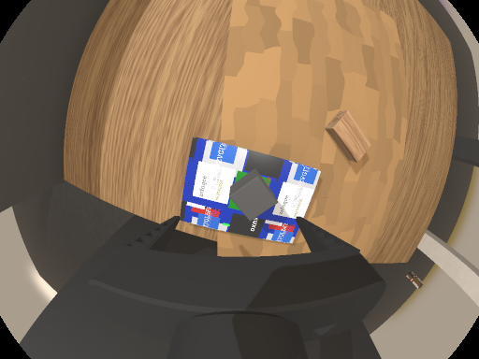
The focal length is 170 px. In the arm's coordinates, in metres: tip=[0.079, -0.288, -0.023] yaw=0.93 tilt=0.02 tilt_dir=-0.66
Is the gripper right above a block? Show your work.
Block: pixel (252, 194)
Spot straight below the gripper: (237, 204)
Offset right in the image: about 0.015 m
Offset up in the image: about 0.011 m
Image right, in the arm's axes = (cos(yaw), sin(yaw)) = (cos(0.93), sin(0.93)) = (0.598, 0.802)
Image up, in the arm's axes = (-sin(yaw), cos(yaw)) = (-0.802, 0.598)
Move = offset right * image right + offset up * image up = 0.015 * (0.598, 0.802) + 0.011 * (-0.802, 0.598) = (0.000, 0.019) m
Target = tip + move = (0.079, -0.288) + (0.000, 0.019) = (0.079, -0.269) m
Length of the move = sqrt(0.000^2 + 0.019^2) = 0.019 m
Lined up (within 0.02 m)? 0.019 < 0.02, so yes
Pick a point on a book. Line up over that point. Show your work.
Book: pixel (229, 168)
Spot straight below the gripper: (237, 204)
Offset right in the image: about -0.011 m
Offset up in the image: about 0.032 m
Image right, in the arm's axes = (cos(yaw), sin(yaw)) = (cos(0.93), sin(0.93)) = (0.598, 0.802)
Image up, in the arm's axes = (-sin(yaw), cos(yaw)) = (-0.802, 0.598)
Move = offset right * image right + offset up * image up = -0.011 * (0.598, 0.802) + 0.032 * (-0.802, 0.598) = (-0.032, 0.010) m
Target = tip + move = (0.079, -0.288) + (-0.032, 0.010) = (0.047, -0.278) m
Length of the move = sqrt((-0.032)^2 + 0.010^2) = 0.034 m
Lined up before moving (within 0.02 m)? 0.034 >= 0.02, so no
